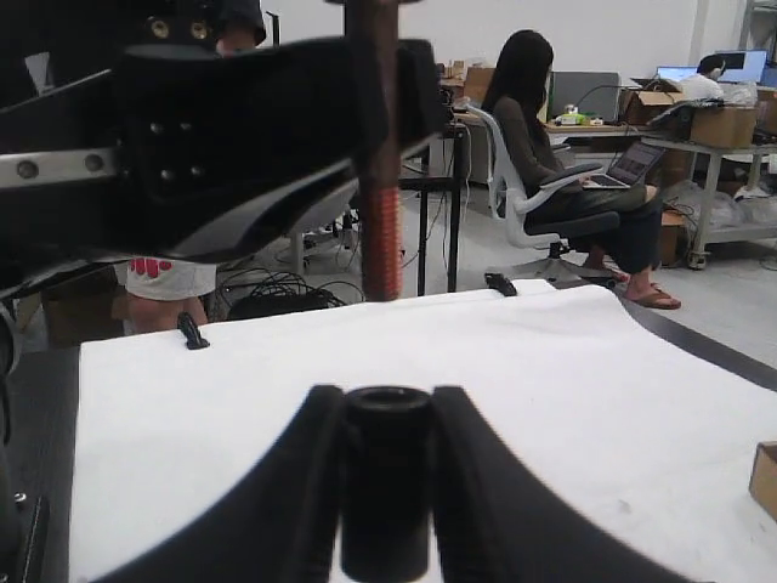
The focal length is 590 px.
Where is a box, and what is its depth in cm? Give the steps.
Position in the image: (726, 126)
Edges: (721, 147), (725, 107)
Apparent span = sqrt((725 - 721)**2 + (147 - 107)**2) = 40 px
Physical span ~ 21.1 cm
Distance = focal length * physical span / apparent span = 590 * 21.1 / 40 = 311.2 cm
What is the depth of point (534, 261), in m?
3.223
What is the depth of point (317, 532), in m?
0.082
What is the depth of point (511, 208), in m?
2.688
